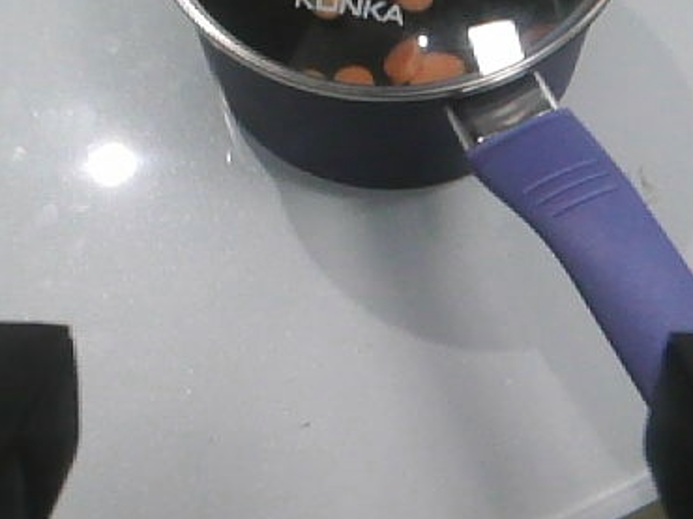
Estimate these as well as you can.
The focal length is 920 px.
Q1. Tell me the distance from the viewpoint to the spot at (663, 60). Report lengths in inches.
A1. About 15.3 inches

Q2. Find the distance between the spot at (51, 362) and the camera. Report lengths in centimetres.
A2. About 9.7 centimetres

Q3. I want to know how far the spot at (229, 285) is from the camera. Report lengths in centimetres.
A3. About 36.2 centimetres

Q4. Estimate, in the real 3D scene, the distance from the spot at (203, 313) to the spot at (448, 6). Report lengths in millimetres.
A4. About 150 millimetres

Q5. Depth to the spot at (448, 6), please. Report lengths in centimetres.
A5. About 34.0 centimetres

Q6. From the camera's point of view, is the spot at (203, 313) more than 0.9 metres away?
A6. No

